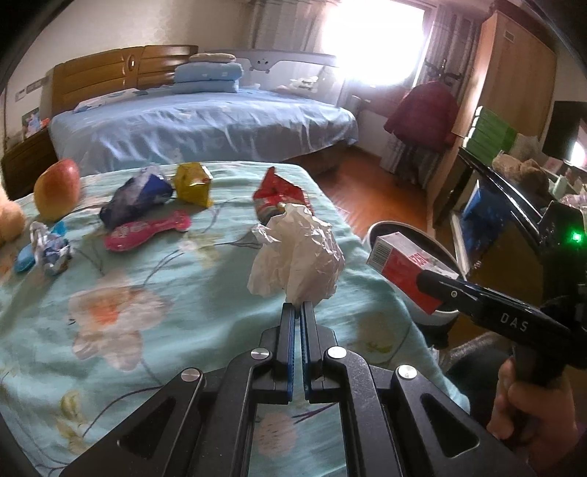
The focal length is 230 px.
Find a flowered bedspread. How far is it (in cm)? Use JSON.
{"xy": [121, 304], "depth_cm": 14.8}
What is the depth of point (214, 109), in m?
0.541
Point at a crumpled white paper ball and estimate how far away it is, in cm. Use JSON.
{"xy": [299, 254], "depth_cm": 12.9}
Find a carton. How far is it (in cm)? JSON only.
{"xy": [407, 266], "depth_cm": 18.1}
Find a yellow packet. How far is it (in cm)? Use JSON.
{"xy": [193, 183], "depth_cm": 23.7}
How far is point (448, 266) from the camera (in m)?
0.350
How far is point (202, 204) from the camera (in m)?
0.267
